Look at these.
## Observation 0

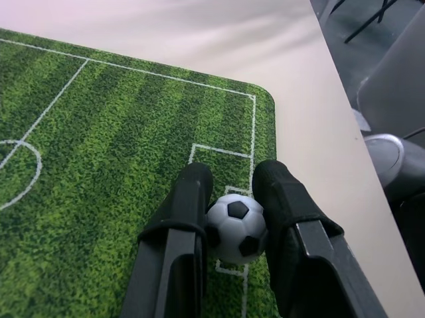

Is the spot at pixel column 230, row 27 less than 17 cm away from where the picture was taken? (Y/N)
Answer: N
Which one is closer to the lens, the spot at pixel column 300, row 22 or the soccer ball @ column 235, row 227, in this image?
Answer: The soccer ball @ column 235, row 227
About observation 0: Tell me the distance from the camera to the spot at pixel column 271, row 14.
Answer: ~24.4 cm
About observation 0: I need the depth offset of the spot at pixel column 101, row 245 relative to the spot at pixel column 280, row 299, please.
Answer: ~2.9 cm
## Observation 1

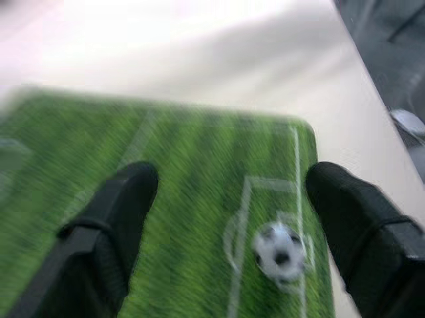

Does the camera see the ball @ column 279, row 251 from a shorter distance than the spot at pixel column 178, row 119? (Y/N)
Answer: Y
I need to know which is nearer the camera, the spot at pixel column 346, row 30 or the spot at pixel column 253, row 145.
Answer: The spot at pixel column 253, row 145
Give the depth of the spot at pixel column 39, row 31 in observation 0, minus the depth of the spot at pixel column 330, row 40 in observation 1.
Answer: -9.2 cm
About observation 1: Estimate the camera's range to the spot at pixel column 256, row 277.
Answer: ~12.3 cm
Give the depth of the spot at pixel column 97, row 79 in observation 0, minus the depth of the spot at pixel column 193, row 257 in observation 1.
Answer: 2.3 cm
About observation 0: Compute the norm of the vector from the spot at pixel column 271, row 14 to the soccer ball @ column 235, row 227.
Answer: ~23.4 cm
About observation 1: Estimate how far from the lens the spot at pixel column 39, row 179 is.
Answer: ~17.0 cm
